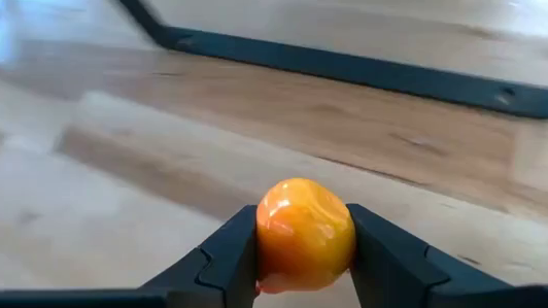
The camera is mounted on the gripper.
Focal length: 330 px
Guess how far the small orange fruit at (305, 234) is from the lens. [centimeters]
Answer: 8.8 centimeters
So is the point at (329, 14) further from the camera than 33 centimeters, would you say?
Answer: No
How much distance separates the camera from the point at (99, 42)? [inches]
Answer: 8.9 inches
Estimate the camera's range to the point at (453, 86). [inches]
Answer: 6.0 inches
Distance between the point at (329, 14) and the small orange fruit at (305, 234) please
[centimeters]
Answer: 14.3 centimeters
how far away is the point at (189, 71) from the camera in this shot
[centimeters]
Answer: 19.6 centimeters
